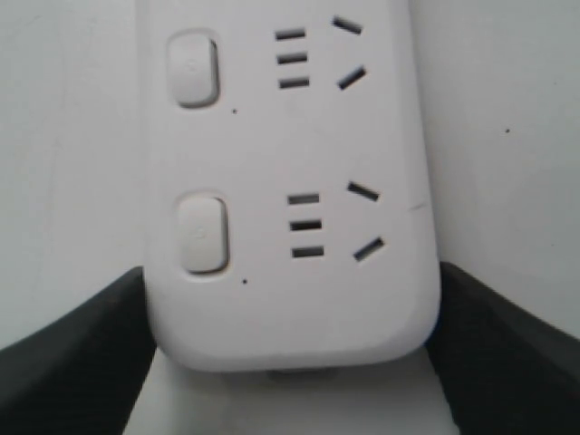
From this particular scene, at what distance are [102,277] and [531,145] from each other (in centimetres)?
13.5

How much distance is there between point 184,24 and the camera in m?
0.113

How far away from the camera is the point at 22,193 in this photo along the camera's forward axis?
14.8 cm

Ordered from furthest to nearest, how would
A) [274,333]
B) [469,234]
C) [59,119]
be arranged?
[59,119] > [469,234] > [274,333]

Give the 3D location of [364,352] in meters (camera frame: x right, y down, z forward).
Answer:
(0.017, 0.034, 0.097)

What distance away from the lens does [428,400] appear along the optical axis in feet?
0.409

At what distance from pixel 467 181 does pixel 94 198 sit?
0.115 meters

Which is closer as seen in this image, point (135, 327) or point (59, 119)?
point (135, 327)

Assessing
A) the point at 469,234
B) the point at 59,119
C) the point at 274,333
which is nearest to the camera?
the point at 274,333

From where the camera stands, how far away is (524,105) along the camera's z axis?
5.15 inches

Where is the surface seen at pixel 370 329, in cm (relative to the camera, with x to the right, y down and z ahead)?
(1.8, 2.9, 9.8)

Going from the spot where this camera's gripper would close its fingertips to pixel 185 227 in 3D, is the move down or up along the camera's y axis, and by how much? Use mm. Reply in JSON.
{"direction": "up", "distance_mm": 25}

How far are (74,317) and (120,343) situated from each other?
0.015 m

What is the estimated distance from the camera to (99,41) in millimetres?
151

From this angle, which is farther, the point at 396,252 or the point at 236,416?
the point at 236,416

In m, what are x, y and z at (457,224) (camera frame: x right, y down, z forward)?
(0.049, 0.008, 0.129)

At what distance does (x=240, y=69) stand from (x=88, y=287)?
85mm

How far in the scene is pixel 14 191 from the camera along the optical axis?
0.148 metres

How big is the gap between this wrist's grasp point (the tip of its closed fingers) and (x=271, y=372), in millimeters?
23

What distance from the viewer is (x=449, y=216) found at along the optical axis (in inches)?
5.11

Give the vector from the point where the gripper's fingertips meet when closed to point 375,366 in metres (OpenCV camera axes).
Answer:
(0.023, 0.016, 0.008)

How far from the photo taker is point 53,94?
0.494 ft

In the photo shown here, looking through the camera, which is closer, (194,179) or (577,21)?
(194,179)

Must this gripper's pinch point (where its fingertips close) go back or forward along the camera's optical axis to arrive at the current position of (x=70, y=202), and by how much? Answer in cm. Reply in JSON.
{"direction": "forward", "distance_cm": 2.6}

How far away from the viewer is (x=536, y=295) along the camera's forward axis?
4.90 inches

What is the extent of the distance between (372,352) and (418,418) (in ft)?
0.138

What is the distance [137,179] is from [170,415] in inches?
2.84
